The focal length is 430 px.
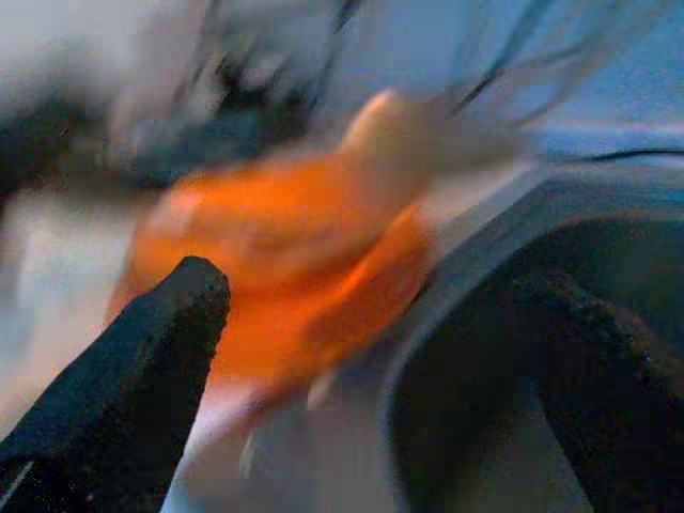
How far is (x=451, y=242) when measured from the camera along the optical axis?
13.23 inches

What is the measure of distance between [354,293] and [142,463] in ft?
0.674

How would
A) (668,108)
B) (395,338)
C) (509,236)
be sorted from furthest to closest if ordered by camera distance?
(668,108)
(509,236)
(395,338)

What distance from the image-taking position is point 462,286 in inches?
11.16

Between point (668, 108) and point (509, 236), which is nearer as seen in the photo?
point (509, 236)

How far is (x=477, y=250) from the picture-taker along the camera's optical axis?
1.057ft

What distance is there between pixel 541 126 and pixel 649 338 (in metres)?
0.457

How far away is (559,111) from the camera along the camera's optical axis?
45.1 centimetres

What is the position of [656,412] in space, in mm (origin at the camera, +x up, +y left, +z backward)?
(-22, -45, -60)

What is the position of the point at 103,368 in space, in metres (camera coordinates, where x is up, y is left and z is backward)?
(-0.016, 0.033, -0.060)

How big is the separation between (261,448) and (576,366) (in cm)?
14.7

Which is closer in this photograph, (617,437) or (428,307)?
(617,437)

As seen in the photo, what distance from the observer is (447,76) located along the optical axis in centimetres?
49.9

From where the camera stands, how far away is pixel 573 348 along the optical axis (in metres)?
0.078

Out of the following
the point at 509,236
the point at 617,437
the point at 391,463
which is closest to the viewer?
the point at 617,437

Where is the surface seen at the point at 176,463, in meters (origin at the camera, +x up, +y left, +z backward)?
(-0.037, 0.029, -0.075)

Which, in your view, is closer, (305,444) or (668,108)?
(305,444)

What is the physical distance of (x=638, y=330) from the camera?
0.071 m

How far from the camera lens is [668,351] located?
0.066 metres

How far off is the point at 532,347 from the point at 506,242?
10.12 inches

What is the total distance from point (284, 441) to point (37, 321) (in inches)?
9.29

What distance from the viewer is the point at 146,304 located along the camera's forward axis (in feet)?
0.245

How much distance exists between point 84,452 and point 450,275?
265 mm
